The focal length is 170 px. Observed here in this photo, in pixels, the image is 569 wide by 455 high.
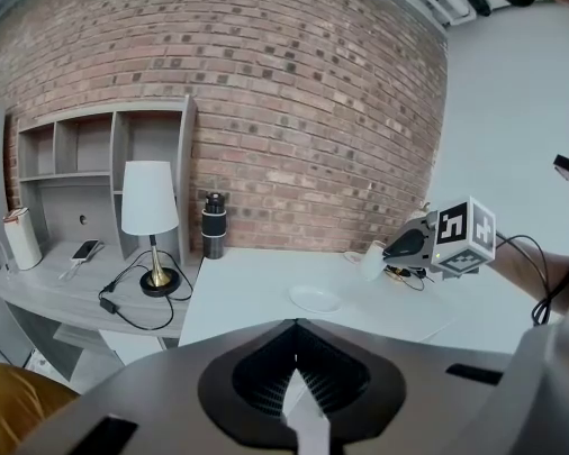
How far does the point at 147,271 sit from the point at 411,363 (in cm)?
68.2

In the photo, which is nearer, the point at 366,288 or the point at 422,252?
the point at 422,252

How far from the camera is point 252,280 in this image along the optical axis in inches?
22.55

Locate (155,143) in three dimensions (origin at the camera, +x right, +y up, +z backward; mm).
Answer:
(-497, 330, -540)

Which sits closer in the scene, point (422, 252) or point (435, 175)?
point (422, 252)

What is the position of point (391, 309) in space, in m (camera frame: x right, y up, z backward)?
(0.394, -0.300, -0.515)

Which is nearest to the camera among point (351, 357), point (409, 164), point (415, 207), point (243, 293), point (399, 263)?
point (351, 357)

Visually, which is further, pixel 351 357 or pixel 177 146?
pixel 177 146

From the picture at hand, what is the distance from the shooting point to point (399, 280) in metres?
0.729

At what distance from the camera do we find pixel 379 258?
315 mm

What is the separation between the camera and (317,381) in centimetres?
7.6

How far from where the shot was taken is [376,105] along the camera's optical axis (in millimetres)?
686

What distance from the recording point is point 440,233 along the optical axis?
182 mm

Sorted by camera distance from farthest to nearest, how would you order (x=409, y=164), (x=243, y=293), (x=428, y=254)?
(x=409, y=164), (x=243, y=293), (x=428, y=254)

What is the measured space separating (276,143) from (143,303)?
727 millimetres

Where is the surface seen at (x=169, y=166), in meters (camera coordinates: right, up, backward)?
(-0.305, 0.163, -0.396)

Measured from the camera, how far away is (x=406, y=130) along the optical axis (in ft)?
2.528

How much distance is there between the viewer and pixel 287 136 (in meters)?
0.664

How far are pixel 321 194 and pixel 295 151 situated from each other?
0.234 m

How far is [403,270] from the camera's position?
2.581 feet

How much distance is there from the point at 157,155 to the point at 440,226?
84.8 centimetres

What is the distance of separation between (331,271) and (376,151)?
65.3cm

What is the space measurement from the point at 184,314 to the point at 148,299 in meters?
0.131
